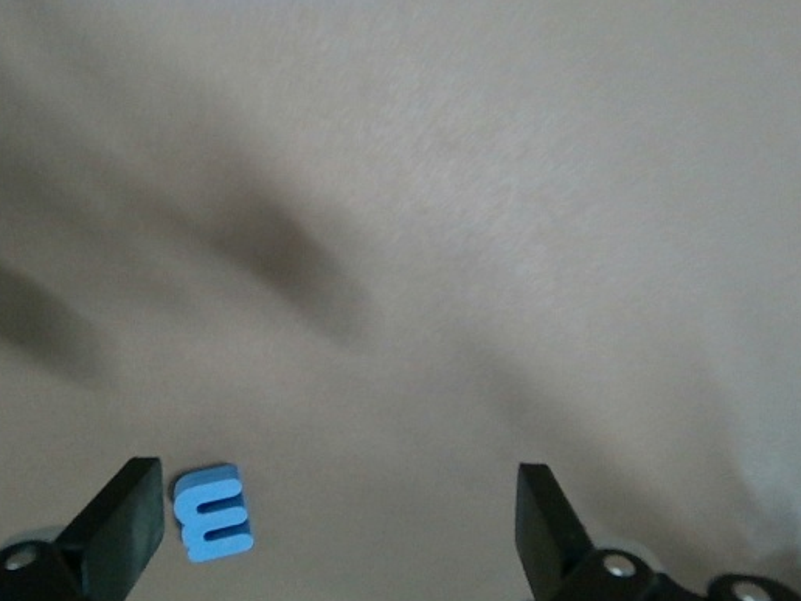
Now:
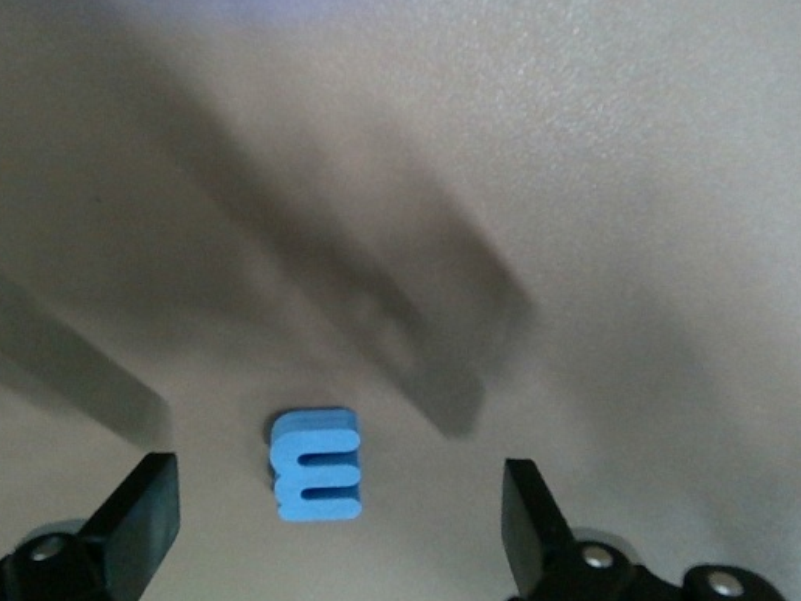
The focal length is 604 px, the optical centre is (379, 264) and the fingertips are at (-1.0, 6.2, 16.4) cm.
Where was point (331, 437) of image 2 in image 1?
[220, 487]
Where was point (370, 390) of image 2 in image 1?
[243, 446]
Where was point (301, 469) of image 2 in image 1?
[201, 517]
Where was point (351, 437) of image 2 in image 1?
[235, 484]
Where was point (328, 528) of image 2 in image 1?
[229, 562]
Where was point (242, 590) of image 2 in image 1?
out of view
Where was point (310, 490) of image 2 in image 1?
[210, 533]
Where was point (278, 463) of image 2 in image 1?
[182, 515]
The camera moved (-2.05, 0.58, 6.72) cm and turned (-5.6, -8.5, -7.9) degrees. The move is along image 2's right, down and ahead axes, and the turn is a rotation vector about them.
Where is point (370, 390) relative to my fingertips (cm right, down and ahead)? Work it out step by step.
In image 1: (243, 446)
Lens distortion: small
With the camera's turn undone = (243, 446) rotated by (5.6, 8.5, 7.9) degrees = (318, 367)
Parallax in x = 318 - 370 = -52 px
Pixels from centre = 318 - 379 = -61 px
Depth = (focal length · move right - pixels from centre · move ahead) / parallax = (604 · (-2.05) - (-61) · 6.72) / (-52) = (-1238.2 - (-409.92)) / (-52) = -828.28 / (-52) = 15.9 cm
Right of the camera = (x - centre x) · depth / focal length = (370 - 379) · 15.9 / 604 = -0.2 cm
Down from the camera = (y - centre y) · depth / focal length = (390 - 264) · 15.9 / 604 = 3.3 cm
From the fingertips = (right, down, depth) - fingertips = (-0.2, 3.3, 15.9) - (-1.0, 6.2, 16.4) = (0.8, -2.9, -0.5) cm
Between the fingers? no
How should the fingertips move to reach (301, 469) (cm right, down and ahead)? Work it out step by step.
In image 1: (201, 517)
Lens distortion: small
With the camera's turn undone = (201, 517) rotated by (5.6, 8.5, 7.9) degrees = (272, 424)
Parallax in y = 424 - 469 = -45 px
Pixels from centre = 424 - 264 = 160 px
Depth = (focal length · move down - pixels from centre · move ahead) / parallax = (604 · 0.58 - 160 · 6.72) / (-45) = (350.32 - 1075.2) / (-45) = -724.88 / (-45) = 16.1 cm
Right of the camera = (x - centre x) · depth / focal length = (301 - 379) · 16.1 / 604 = -2.1 cm
Down from the camera = (y - centre y) · depth / focal length = (469 - 264) · 16.1 / 604 = 5.5 cm
From the fingertips = (right, down, depth) - fingertips = (-2.1, 5.5, 16.1) - (-1.0, 6.2, 16.4) = (-1.1, -0.7, -0.3) cm
Between the fingers? yes
